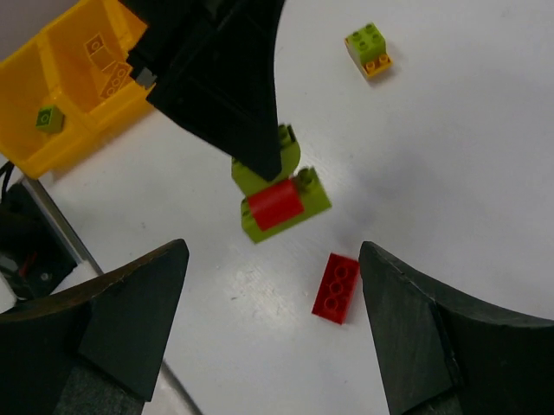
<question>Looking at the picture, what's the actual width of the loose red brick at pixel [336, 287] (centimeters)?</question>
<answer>Looks like 3 centimeters.</answer>
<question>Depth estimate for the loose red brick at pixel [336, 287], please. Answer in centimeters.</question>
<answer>Depth: 34 centimeters.</answer>
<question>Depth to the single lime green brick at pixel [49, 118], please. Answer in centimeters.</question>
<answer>Depth: 53 centimeters.</answer>
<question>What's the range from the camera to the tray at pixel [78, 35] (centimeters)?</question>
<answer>51 centimeters.</answer>
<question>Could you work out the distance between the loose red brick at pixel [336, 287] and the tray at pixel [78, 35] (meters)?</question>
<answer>Approximately 0.53 meters.</answer>
